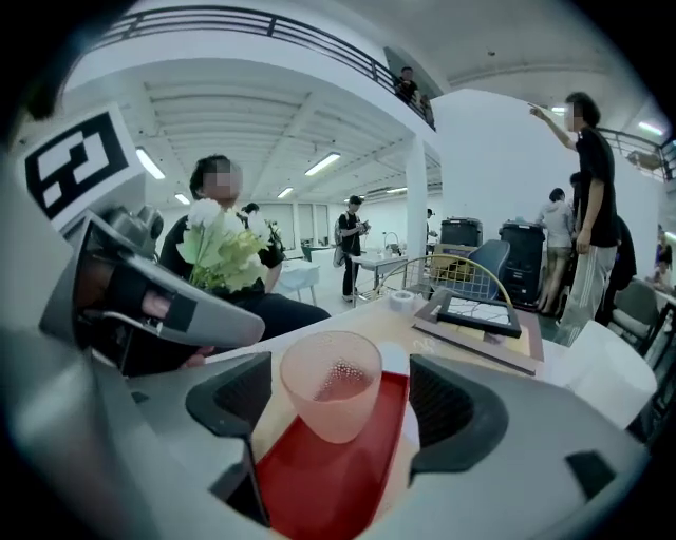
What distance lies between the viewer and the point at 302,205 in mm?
4833

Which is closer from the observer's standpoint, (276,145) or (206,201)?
(206,201)

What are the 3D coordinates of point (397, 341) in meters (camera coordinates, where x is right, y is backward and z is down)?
(0.107, -0.266, 0.120)

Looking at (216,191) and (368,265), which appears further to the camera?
(368,265)

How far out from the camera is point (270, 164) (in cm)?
264.1

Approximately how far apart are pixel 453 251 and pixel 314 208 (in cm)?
428.3

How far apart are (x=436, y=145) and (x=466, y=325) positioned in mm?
3470

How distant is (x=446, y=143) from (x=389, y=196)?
2609 millimetres

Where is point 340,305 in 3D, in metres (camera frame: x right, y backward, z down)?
(0.034, -2.427, 0.472)

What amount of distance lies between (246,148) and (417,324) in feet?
11.24

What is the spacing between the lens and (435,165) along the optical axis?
272.6 cm

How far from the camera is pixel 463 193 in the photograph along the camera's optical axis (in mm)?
2010

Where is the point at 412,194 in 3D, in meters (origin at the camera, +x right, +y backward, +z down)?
(1.093, -2.085, -1.189)

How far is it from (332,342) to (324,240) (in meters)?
5.21

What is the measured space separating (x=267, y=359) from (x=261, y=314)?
539 millimetres

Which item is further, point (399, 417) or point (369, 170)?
point (369, 170)

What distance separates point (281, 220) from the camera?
488.6 centimetres

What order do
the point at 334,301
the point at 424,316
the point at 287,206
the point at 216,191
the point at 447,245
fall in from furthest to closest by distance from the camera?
the point at 287,206 → the point at 334,301 → the point at 447,245 → the point at 216,191 → the point at 424,316

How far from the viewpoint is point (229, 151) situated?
6.749 feet

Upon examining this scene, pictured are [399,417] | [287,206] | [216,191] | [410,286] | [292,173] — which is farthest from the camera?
[287,206]

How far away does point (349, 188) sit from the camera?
4.78 meters

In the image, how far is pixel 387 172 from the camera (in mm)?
3669

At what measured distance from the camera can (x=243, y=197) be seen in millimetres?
4459
